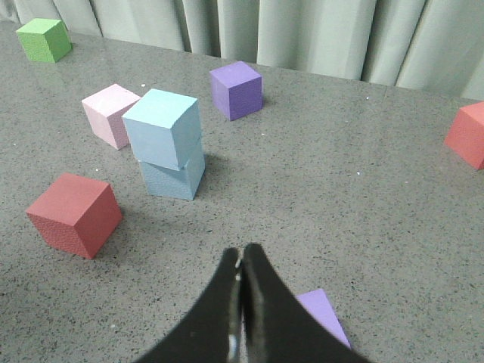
range to the purple cube at (236, 82) - 55.2 cm.
the red cube at (76, 215) grasp width - 9.4 cm.
